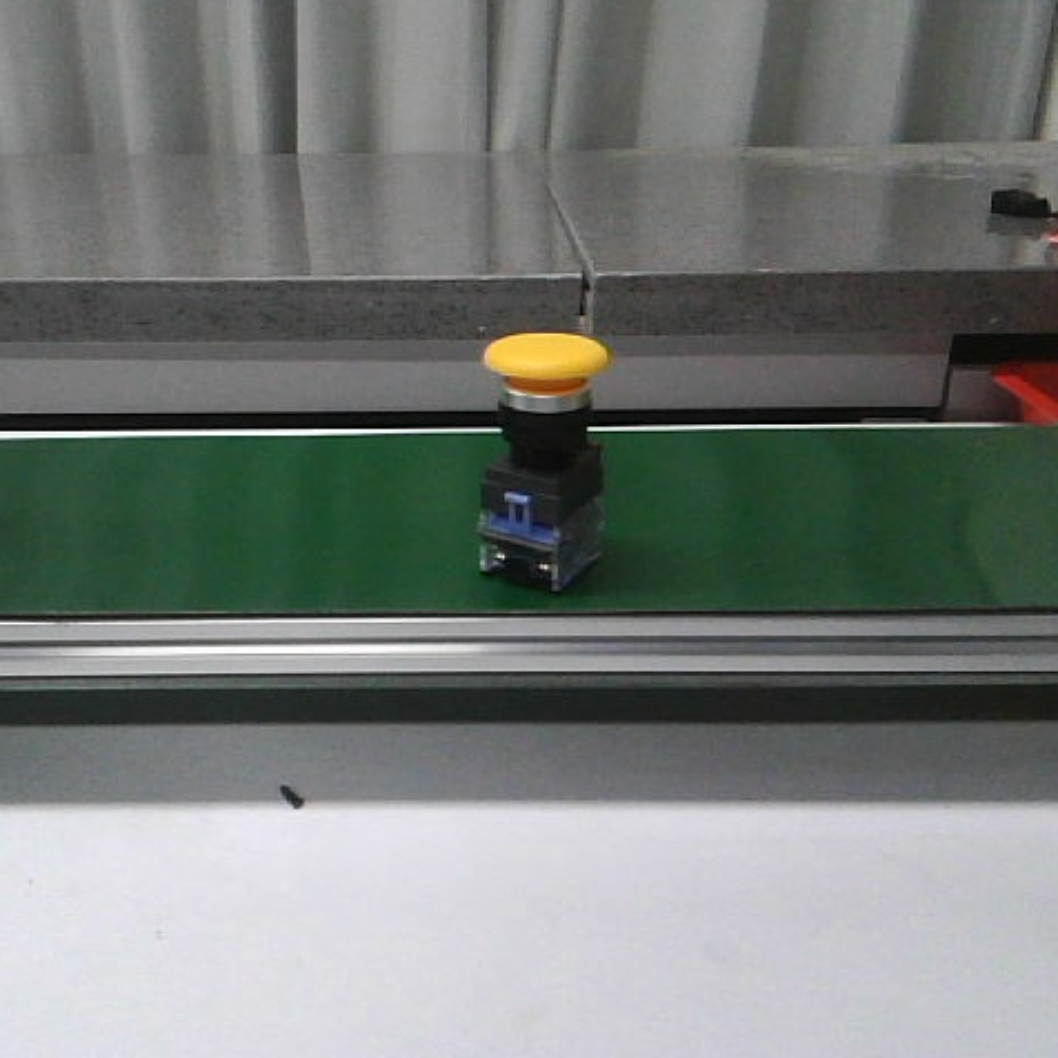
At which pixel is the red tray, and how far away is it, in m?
(1054, 387), 0.657 m
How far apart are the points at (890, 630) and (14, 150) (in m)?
1.202
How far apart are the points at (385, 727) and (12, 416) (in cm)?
41.5
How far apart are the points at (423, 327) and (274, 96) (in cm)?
70.9
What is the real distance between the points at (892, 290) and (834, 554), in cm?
33.3
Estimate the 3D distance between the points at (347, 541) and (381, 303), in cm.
29.7
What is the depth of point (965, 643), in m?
0.342
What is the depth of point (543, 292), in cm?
63.7
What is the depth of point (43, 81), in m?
1.249
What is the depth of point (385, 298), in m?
0.646
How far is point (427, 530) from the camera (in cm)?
39.2
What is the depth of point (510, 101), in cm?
119.3
